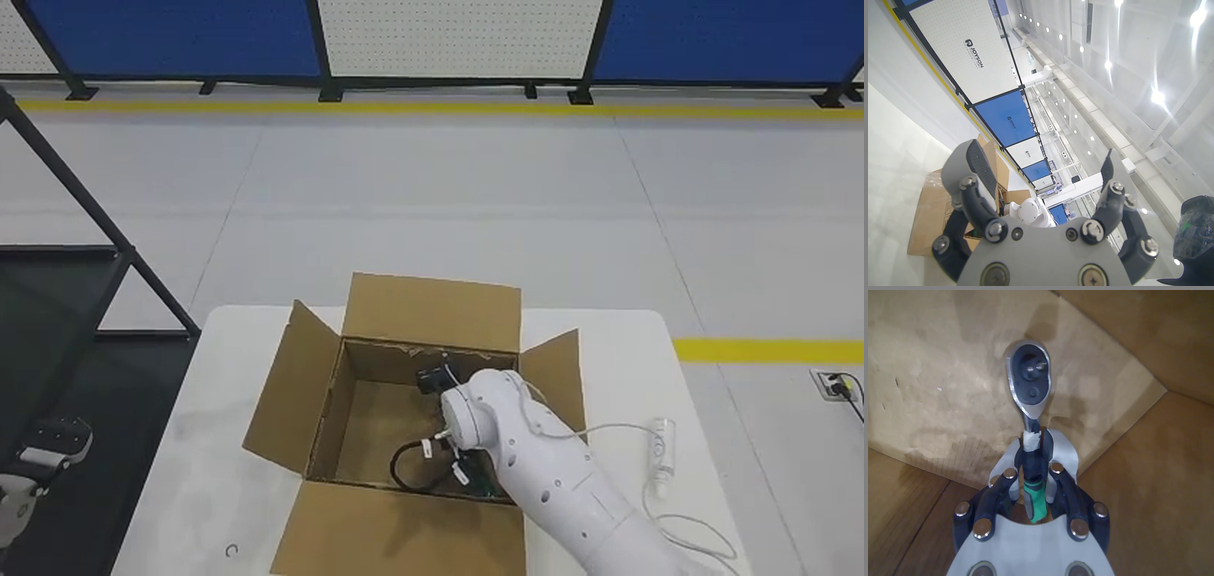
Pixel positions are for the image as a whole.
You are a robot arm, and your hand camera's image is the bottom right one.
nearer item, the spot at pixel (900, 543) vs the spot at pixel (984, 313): The spot at pixel (984, 313)
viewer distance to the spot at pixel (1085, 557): 5.2 centimetres
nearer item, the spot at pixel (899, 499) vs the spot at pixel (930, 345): The spot at pixel (930, 345)
